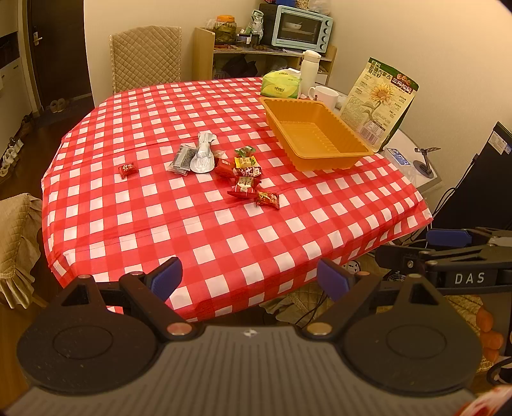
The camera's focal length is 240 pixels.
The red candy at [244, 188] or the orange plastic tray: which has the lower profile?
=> It's the red candy.
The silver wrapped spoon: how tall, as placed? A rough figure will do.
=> It's 32 mm tall.
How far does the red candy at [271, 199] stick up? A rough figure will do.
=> It stands 19 mm high.
